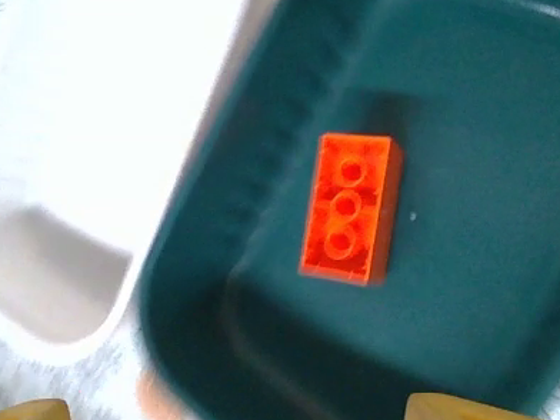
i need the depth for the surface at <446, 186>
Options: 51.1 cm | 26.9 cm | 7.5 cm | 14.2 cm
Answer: 26.9 cm
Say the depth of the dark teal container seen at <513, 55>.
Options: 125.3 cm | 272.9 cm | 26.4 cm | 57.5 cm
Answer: 26.4 cm
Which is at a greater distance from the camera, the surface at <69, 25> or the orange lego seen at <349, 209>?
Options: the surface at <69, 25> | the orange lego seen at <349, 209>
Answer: the surface at <69, 25>
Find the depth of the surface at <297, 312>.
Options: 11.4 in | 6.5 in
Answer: 11.4 in
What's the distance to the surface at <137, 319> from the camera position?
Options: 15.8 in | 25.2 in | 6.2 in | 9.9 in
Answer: 9.9 in
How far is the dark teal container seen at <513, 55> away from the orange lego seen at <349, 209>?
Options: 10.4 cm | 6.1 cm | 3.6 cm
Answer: 10.4 cm
